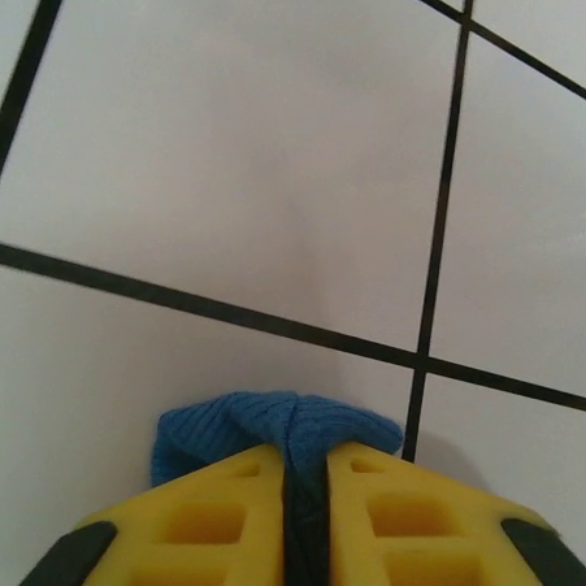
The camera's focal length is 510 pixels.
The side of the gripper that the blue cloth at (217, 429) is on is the left.
